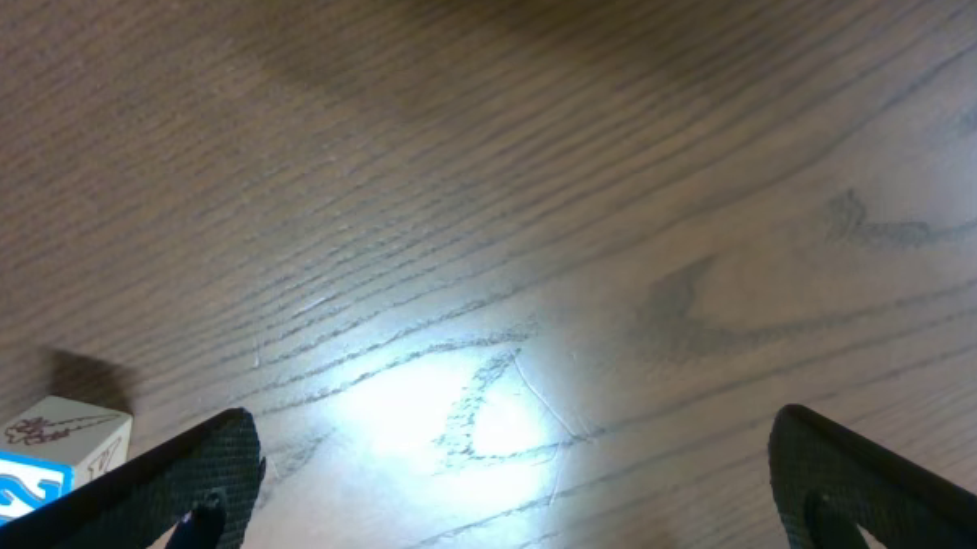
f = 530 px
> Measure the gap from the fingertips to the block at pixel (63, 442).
About 6.5 inches
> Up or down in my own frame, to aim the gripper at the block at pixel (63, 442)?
Down
